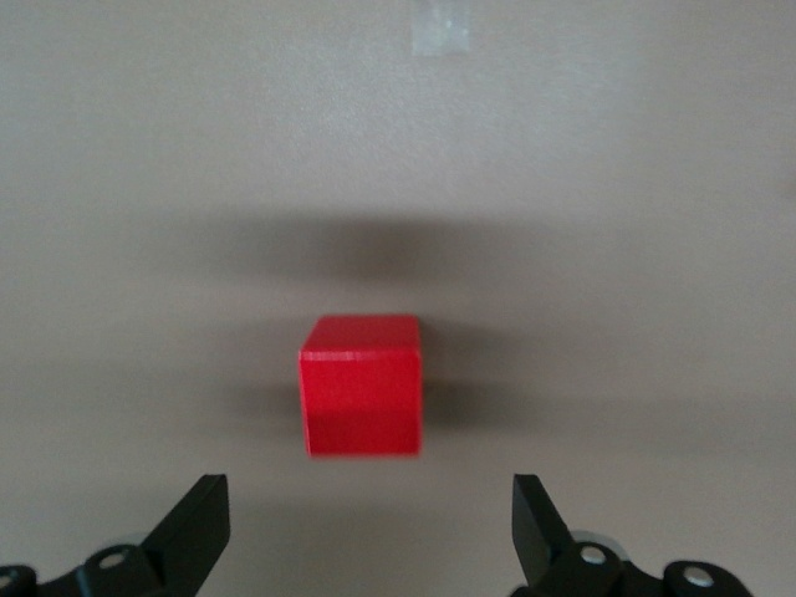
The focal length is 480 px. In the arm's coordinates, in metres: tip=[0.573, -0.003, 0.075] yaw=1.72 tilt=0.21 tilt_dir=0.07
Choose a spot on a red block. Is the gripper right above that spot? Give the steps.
Red block: at (357, 360)
Going straight down, the gripper lands at: (378, 420)
Offset right in the image ~ -0.007 m
Offset up in the image ~ 0.027 m
Image right, in the arm's axes = (cos(yaw), sin(yaw)) = (cos(1.72), sin(1.72)) = (-0.149, 0.989)
Image up, in the arm's axes = (-sin(yaw), cos(yaw)) = (-0.989, -0.149)
Move = offset right * image right + offset up * image up = -0.007 * (-0.149, 0.989) + 0.027 * (-0.989, -0.149) = (-0.026, -0.011) m
New position = tip + move = (0.573, -0.003) + (-0.026, -0.011) = (0.547, -0.014) m
Length of the move = sqrt((-0.026)**2 + (-0.011)**2) = 0.028 m
Lined up (within 0.02 m)? 0.028 >= 0.02, so no
